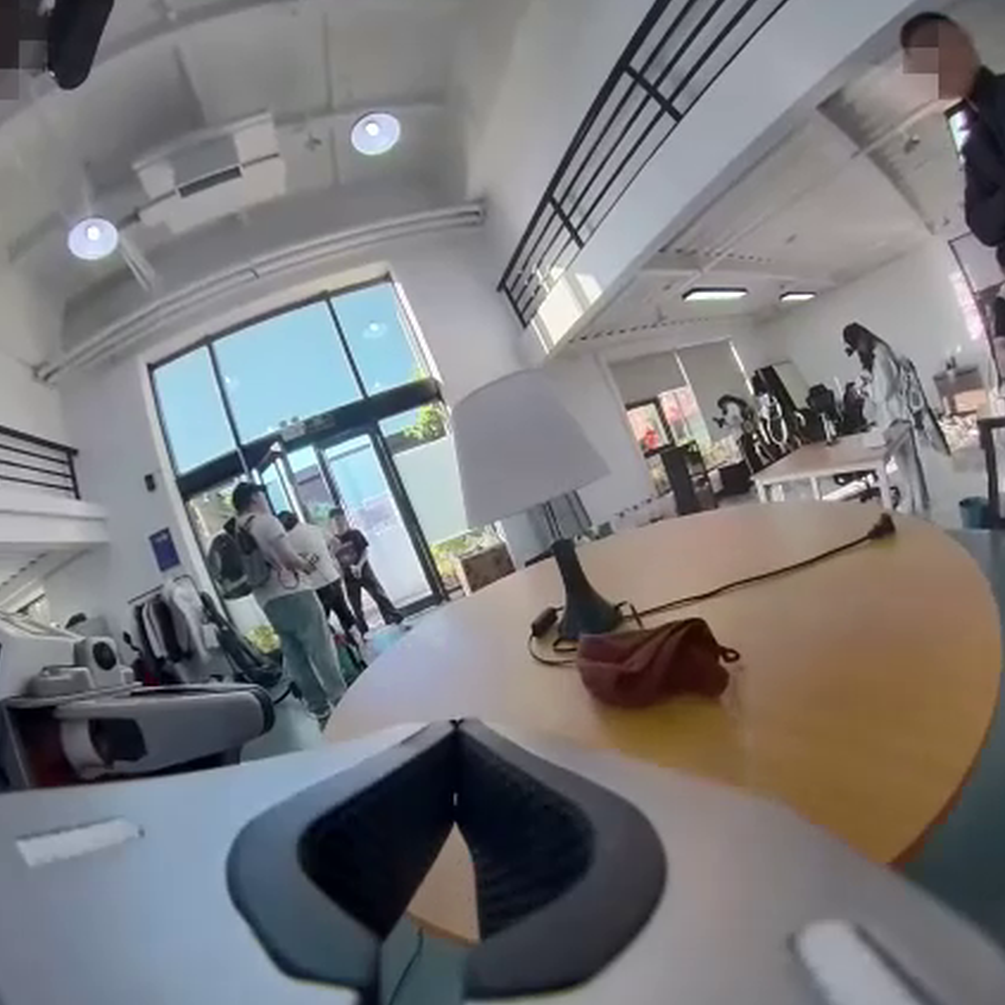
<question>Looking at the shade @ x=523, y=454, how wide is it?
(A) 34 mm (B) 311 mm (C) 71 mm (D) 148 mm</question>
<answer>D</answer>
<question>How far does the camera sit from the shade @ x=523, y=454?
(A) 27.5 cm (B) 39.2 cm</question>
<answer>B</answer>
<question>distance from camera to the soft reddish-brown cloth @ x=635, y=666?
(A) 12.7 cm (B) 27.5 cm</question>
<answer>B</answer>
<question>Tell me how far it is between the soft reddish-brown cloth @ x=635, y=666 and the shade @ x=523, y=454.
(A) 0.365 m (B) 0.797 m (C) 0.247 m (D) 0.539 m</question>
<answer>C</answer>
